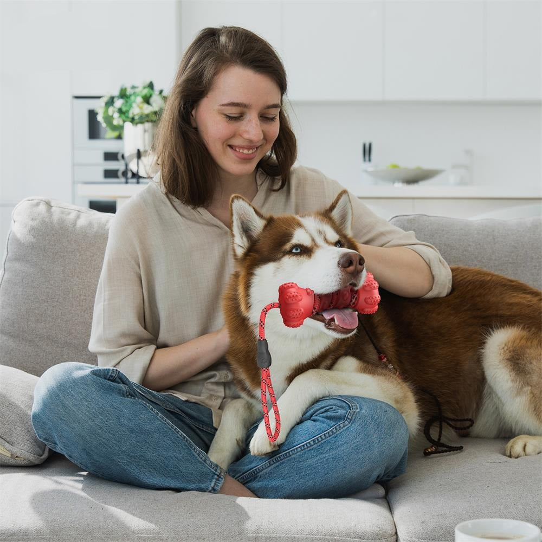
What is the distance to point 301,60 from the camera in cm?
555

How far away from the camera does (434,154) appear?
5910mm

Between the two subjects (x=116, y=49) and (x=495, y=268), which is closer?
(x=495, y=268)

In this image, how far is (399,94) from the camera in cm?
560

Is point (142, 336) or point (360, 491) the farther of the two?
point (142, 336)

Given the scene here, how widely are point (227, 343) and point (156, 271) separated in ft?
0.96

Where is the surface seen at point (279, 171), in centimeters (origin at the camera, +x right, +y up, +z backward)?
(3, 29, -189)

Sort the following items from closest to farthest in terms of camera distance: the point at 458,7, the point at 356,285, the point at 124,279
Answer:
the point at 356,285 → the point at 124,279 → the point at 458,7

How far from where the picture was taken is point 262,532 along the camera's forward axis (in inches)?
47.4

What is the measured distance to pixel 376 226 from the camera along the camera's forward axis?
73.6 inches

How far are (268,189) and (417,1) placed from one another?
4.27 m

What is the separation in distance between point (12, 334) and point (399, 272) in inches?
43.9

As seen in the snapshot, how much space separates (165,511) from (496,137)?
17.6 feet

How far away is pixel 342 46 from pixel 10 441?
4772 millimetres

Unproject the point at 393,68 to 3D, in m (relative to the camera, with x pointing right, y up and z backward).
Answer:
(1.04, 1.71, -5.55)

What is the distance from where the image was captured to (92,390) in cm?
137

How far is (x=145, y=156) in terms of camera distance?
2.96 m

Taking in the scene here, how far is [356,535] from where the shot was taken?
3.98ft

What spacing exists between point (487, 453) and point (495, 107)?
4.87 meters

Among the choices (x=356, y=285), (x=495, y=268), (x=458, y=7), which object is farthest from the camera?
(x=458, y=7)

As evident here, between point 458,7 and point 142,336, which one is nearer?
point 142,336

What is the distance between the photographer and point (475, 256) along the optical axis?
2039 millimetres

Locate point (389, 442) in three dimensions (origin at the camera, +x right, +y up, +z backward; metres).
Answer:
(0.25, -0.36, -1.37)
